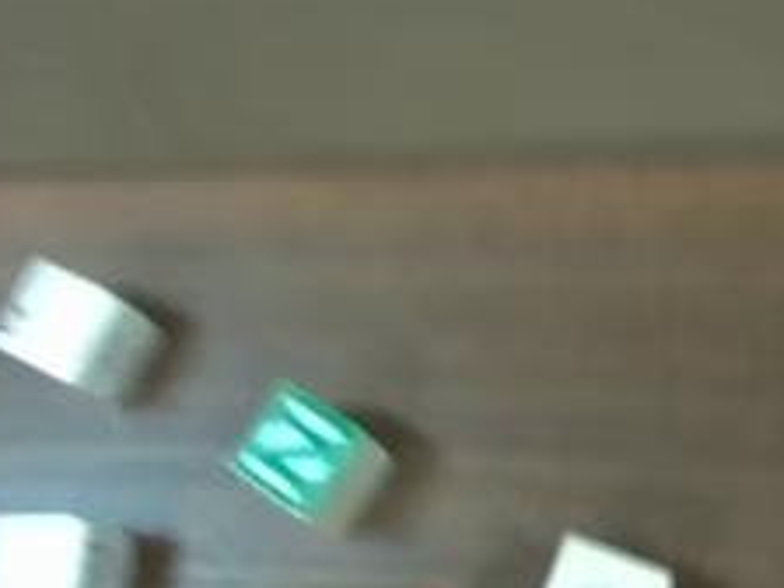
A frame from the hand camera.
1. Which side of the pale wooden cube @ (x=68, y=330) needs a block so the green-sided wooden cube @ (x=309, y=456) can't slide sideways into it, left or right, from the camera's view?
right
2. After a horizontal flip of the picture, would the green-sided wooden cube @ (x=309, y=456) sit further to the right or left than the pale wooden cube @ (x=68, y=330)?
left
